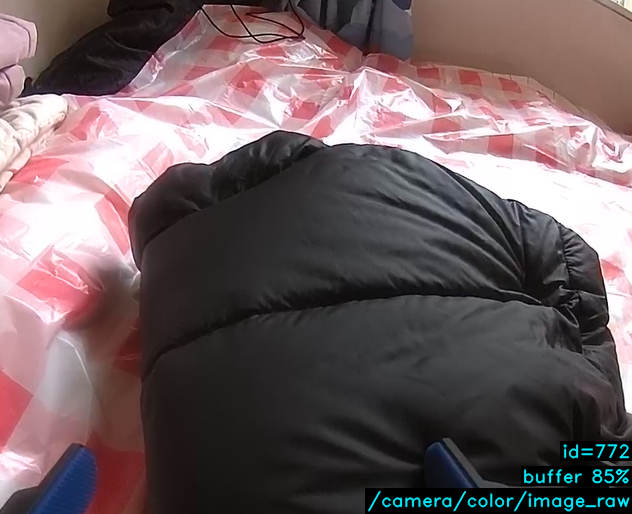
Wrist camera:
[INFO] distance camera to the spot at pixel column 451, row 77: 897 mm.
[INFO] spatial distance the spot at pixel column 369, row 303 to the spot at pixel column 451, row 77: 935 mm.
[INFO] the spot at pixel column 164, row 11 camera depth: 619 mm.
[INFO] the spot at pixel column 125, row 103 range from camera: 452 mm.
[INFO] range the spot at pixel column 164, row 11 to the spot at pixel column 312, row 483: 791 mm.
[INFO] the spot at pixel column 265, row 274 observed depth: 169 mm.
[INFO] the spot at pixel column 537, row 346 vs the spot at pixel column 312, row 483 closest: The spot at pixel column 312, row 483.
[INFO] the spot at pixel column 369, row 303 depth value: 159 mm.
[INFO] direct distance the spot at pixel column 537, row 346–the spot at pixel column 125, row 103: 506 mm.
